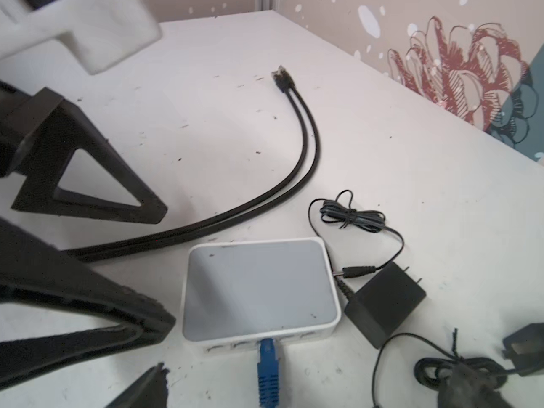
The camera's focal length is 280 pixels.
If someone meant to list the black adapter @ (x=390, y=296) and the blue plug @ (x=266, y=366) from right to left but mistakenly went left to right, which would they name first, the blue plug @ (x=266, y=366) or the black adapter @ (x=390, y=296)?
Options: the black adapter | the blue plug
the blue plug
In a top-to-bottom list of what's in the photo, would the blue plug @ (x=266, y=366) be placed after the black adapter @ (x=390, y=296)?
Options: yes | no
yes
A pointer held at the blue plug @ (x=266, y=366) should indicate the black adapter @ (x=390, y=296). Which way in the image does it aim horizontally, left or right?
Options: left | right
right
